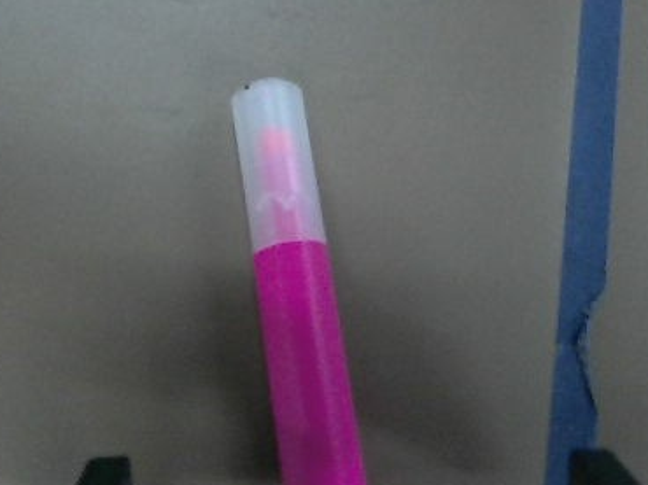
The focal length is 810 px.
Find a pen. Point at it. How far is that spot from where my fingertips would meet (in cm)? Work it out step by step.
Where the fingertips would meet: pixel (345, 482), depth ≈ 16.0 cm
Pen: pixel (303, 338), depth ≈ 15.9 cm
Ahead = object depth - fingertip depth = 15.9 - 16.0 = -0.1 cm
Right of the fingertips ≈ -0.8 cm
Down from the fingertips ≈ -2.8 cm
Straight-line distance = √(ahead² + right² + down²) = √((-0.1)² + (-0.8)² + (-2.8)²) = 2.9 cm
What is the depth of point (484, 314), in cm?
17.4
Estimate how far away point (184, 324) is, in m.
0.170
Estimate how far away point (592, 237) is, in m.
0.180
